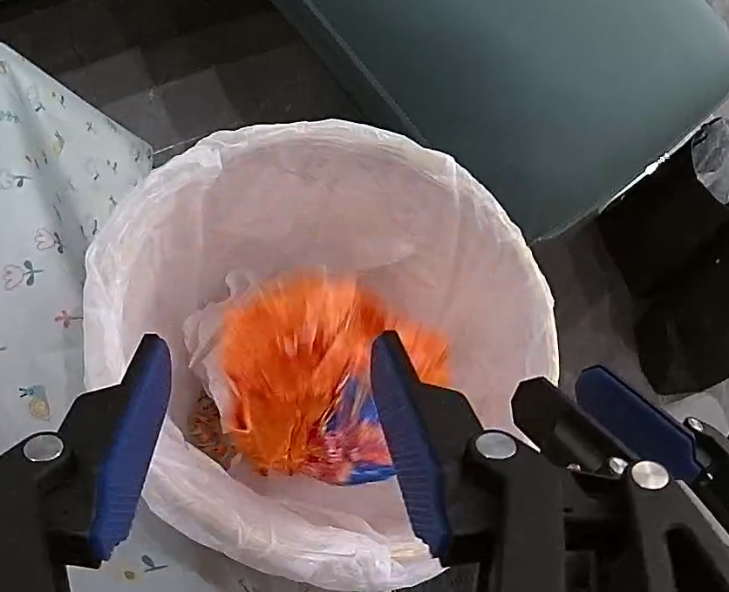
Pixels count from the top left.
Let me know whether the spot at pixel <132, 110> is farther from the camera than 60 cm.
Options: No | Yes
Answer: Yes
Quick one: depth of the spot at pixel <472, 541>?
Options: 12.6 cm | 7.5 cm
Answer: 7.5 cm
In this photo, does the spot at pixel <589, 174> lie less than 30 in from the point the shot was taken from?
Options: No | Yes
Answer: Yes
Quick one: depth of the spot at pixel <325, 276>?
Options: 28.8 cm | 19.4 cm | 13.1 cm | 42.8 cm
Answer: 42.8 cm
